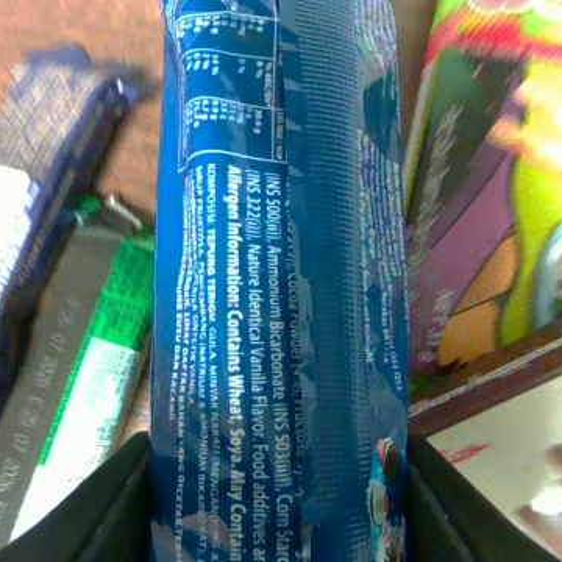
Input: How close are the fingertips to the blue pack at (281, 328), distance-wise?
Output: Approximately 3.5 cm.
